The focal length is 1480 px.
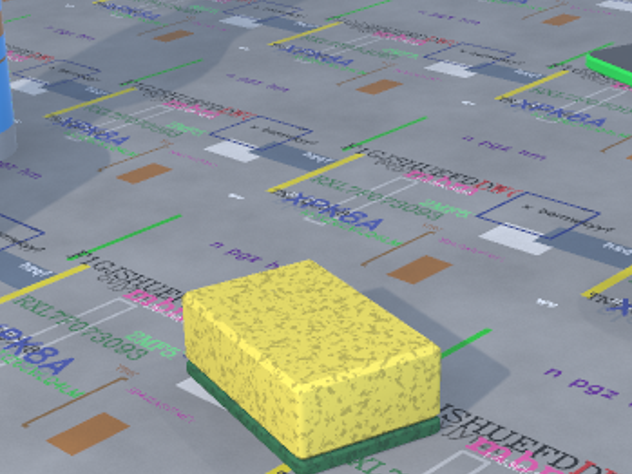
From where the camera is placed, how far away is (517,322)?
585 millimetres

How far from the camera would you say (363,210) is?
27.33 inches

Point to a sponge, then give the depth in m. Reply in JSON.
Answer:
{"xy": [312, 366], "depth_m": 0.485}

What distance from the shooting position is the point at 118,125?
81.6cm

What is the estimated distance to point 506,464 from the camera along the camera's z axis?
0.491 meters
